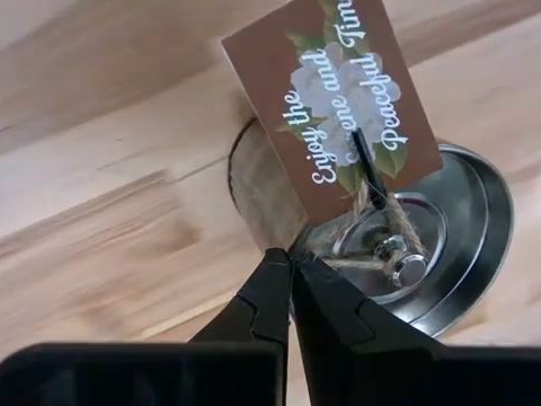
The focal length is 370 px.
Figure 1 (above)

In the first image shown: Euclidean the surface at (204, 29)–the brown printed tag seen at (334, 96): 6.5 cm.
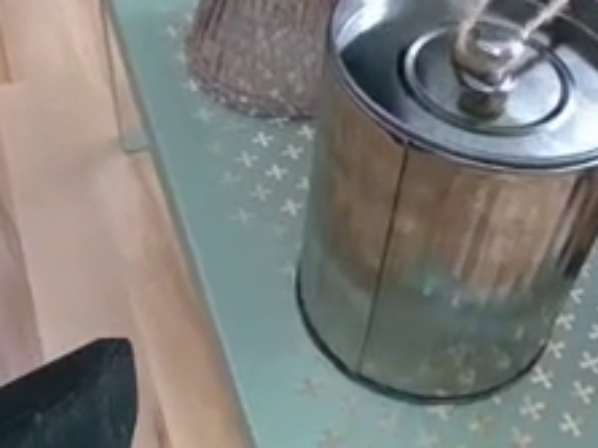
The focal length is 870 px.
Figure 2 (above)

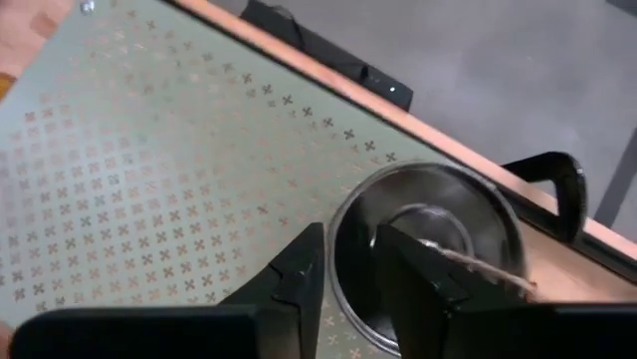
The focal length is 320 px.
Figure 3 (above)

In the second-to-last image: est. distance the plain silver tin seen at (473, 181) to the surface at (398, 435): 8.1 cm.
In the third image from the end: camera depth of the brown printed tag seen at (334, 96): 11.2 cm.
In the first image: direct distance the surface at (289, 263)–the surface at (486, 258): 13.4 cm.
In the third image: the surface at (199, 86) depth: 22.2 cm.
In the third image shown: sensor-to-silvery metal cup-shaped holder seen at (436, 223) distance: 12.9 cm.
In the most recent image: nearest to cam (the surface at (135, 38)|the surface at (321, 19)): The surface at (135, 38).
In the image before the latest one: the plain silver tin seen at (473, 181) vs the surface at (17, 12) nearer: The plain silver tin seen at (473, 181).
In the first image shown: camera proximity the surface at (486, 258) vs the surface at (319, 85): The surface at (319, 85).
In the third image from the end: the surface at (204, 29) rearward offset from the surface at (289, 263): 5.1 cm.
